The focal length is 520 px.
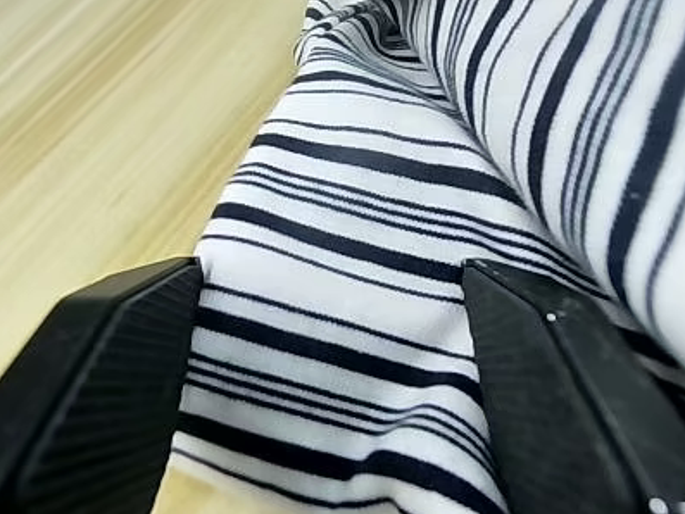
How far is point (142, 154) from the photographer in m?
0.181

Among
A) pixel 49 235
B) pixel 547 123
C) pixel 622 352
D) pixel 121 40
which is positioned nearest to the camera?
pixel 622 352

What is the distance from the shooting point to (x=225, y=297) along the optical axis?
10.0cm

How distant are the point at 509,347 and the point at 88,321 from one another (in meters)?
0.057

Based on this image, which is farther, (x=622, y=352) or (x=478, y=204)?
(x=478, y=204)

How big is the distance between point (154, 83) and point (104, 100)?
0.028m

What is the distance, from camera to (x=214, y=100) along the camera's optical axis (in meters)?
0.182

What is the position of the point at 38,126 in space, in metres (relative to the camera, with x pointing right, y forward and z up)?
(-0.136, 0.235, 0.058)

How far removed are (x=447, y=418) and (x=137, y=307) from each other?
52mm

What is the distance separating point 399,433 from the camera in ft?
0.283

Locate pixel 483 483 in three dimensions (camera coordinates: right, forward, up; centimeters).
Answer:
(2.1, 7.9, -3.4)

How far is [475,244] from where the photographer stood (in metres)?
0.102

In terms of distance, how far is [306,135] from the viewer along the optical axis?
0.120m

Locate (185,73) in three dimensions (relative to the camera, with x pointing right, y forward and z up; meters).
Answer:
(-0.061, 0.203, 0.072)

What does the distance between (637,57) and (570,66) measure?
0.012 metres

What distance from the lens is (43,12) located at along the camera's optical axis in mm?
348

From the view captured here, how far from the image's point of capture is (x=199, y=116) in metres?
0.180

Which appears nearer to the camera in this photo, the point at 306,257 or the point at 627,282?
the point at 627,282

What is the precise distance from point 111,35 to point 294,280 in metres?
0.230

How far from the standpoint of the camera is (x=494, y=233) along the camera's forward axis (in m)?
0.102

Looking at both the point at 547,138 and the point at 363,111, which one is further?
the point at 363,111

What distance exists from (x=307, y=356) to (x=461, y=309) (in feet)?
0.098

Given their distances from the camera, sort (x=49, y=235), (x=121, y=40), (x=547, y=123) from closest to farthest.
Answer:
(x=547, y=123)
(x=49, y=235)
(x=121, y=40)
